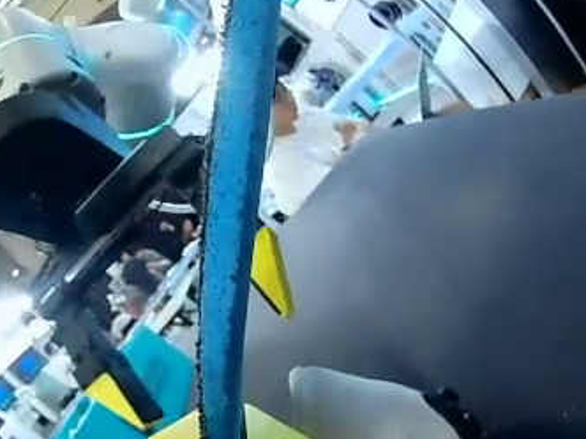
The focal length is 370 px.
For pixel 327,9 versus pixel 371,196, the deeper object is pixel 327,9.
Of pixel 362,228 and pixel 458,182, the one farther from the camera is pixel 362,228.
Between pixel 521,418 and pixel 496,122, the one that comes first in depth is pixel 521,418.
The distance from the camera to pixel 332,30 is 419.2 cm.
